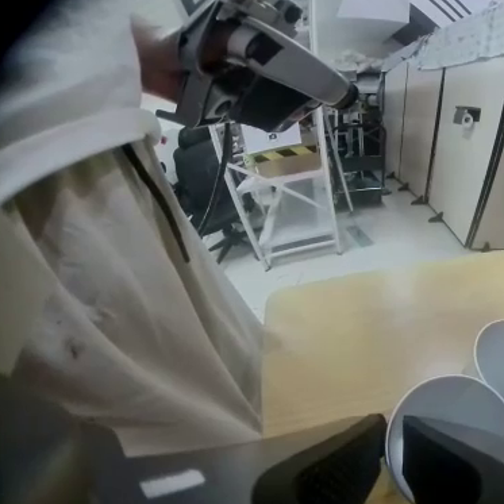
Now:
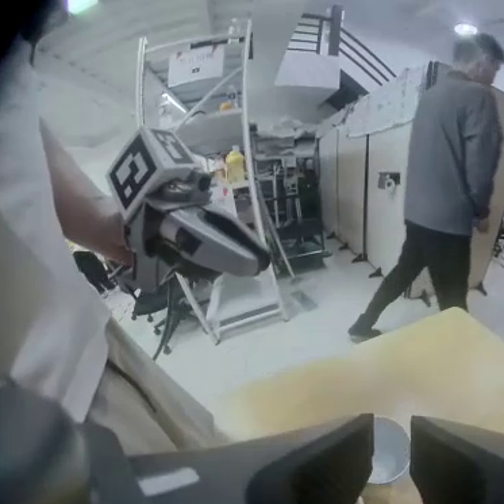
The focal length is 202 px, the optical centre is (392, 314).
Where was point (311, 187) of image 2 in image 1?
[372, 124]
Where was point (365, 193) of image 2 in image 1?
[435, 131]
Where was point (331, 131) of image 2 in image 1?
[400, 64]
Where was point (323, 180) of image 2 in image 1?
[387, 116]
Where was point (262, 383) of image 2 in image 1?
[332, 281]
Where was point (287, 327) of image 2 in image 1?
[339, 259]
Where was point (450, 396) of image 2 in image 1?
out of view
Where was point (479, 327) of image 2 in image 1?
out of view
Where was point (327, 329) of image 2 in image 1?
[381, 265]
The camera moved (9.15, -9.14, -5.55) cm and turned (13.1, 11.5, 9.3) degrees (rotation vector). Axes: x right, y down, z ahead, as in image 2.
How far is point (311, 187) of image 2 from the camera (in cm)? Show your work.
In image 1: (372, 124)
Lens distortion: too large to triangulate
Depth ≈ 325.0 cm
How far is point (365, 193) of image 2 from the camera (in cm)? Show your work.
In image 1: (435, 131)
Lens distortion: too large to triangulate
Depth ≈ 195.0 cm
